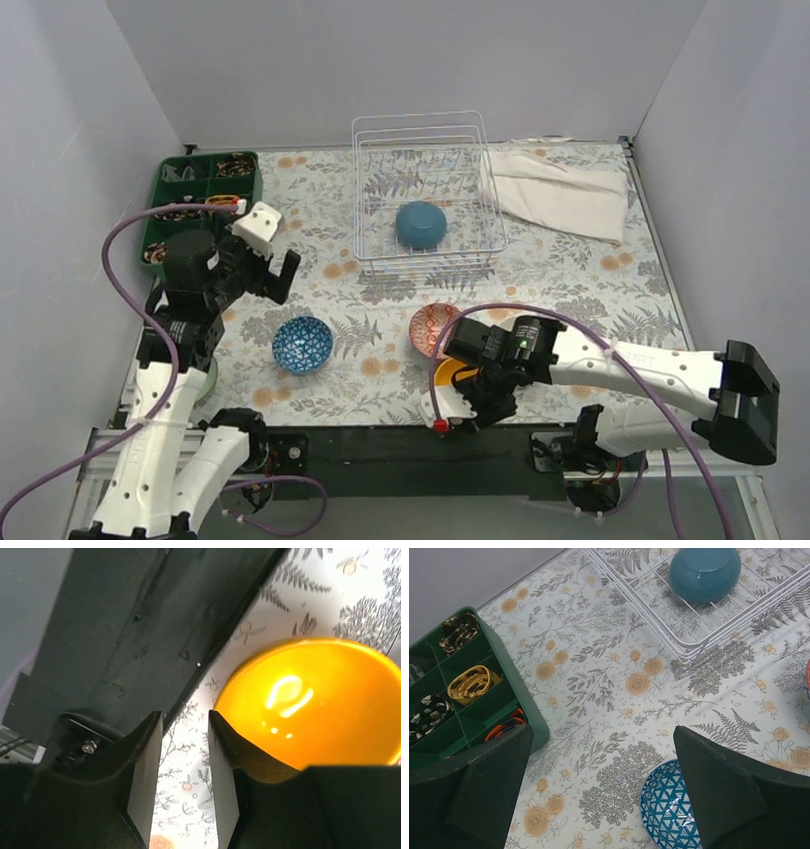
The sideways correction needed to align the end effector with the orange-yellow bowl @ (316, 705) is 91 mm to the right.
The forward offset of the orange-yellow bowl @ (316, 705) from the gripper's fingertips along the gripper's axis is 30 mm.
